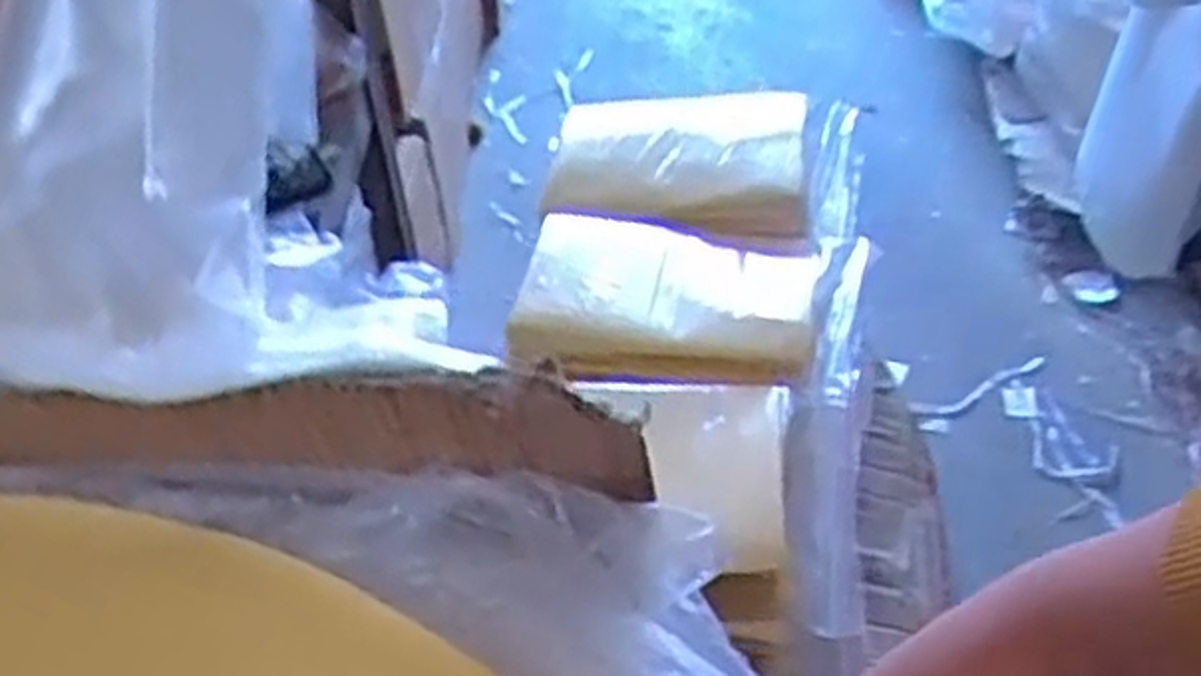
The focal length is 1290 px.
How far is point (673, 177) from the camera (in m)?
0.999
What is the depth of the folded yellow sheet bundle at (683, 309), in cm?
91.9
